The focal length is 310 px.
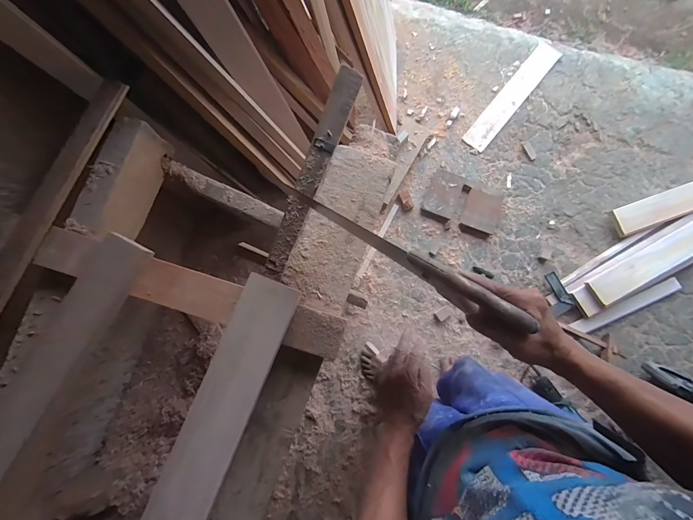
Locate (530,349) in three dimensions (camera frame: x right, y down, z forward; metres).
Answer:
(0.210, 0.101, 0.358)

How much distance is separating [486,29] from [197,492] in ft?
6.496

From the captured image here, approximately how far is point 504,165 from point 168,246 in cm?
145.3

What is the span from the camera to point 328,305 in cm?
62.2

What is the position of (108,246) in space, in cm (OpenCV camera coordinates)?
(-44.1, -2.5, 58.3)

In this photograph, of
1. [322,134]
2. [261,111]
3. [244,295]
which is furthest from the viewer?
[261,111]

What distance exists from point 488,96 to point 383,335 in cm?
117.0

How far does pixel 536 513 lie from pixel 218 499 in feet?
1.851

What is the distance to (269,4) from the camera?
83.7cm

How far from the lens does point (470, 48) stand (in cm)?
146.6

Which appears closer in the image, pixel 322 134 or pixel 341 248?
pixel 341 248

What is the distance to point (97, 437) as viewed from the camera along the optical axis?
117.7 cm

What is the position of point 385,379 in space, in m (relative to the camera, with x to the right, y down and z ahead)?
(0.066, 0.200, 0.528)

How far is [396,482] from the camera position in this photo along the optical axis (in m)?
0.437

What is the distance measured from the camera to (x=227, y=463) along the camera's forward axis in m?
0.545

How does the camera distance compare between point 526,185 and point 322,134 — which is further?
point 526,185

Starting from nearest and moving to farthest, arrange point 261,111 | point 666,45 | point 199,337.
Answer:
point 261,111 → point 199,337 → point 666,45

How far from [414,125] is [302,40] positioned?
599 mm

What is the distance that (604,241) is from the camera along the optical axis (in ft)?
4.307

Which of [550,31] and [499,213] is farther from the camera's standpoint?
[550,31]

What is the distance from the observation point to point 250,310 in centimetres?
57.2

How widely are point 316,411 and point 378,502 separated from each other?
0.886m

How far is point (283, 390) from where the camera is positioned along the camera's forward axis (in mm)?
596
